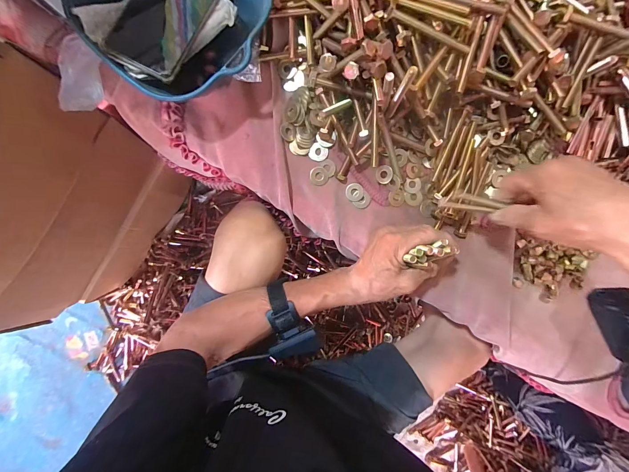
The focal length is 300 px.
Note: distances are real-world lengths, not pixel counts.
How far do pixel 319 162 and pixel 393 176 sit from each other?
10.2 cm

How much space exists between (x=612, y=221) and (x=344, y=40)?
0.990 feet

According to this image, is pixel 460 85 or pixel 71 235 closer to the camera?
pixel 460 85

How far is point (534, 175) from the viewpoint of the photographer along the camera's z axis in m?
0.289

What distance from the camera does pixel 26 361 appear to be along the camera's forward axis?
0.795 m

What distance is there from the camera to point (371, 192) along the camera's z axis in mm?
420

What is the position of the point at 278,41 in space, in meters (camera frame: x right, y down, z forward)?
(-0.046, -0.252, 0.390)

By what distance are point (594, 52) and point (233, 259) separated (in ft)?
1.649

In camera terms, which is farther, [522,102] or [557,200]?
[522,102]

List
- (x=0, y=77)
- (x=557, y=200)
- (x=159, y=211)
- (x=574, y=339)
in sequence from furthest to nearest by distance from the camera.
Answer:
(x=159, y=211) > (x=574, y=339) > (x=0, y=77) > (x=557, y=200)

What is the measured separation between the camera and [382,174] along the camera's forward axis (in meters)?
0.418

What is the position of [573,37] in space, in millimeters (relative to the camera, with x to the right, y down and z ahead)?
(316, -241, 366)

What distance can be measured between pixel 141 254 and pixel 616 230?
86.3cm

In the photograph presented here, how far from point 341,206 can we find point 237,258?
0.519ft

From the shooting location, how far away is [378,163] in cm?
41.7

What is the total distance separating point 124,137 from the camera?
53.5 cm

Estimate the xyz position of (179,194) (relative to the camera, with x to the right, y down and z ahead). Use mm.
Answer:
(-355, -108, 790)

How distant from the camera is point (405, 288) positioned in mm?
356

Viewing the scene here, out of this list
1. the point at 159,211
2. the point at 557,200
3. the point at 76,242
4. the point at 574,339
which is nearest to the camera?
the point at 557,200

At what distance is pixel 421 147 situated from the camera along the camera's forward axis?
402 millimetres

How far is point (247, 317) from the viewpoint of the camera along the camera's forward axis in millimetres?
365

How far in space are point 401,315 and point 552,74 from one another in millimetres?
662

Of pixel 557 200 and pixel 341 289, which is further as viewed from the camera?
pixel 341 289
